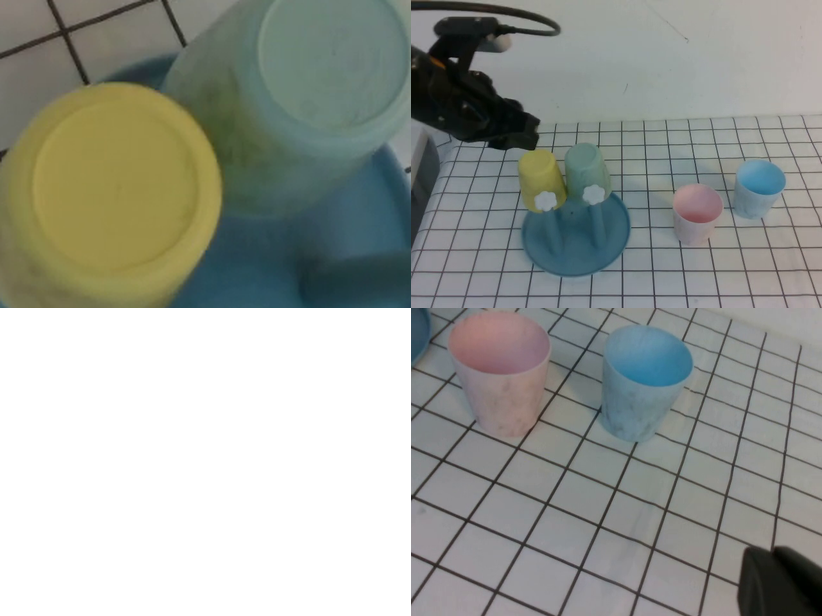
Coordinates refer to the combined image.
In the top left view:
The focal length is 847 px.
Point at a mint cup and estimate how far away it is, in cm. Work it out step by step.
Pixel: (313, 84)
Edge pixels: (233, 6), (360, 164)
Apparent size = √((360 - 233)² + (164 - 6)²) = 203 px
Physical size ≈ 6.0 cm
Depth = focal length · physical size / apparent size = 847 · 6.0 / 203 = 25.0 cm
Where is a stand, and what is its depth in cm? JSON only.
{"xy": [376, 216], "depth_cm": 38.6}
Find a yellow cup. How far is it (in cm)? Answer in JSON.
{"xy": [108, 199], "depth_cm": 22.6}
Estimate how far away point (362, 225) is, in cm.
38.4
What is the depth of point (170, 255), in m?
0.225
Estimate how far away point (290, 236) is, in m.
0.379
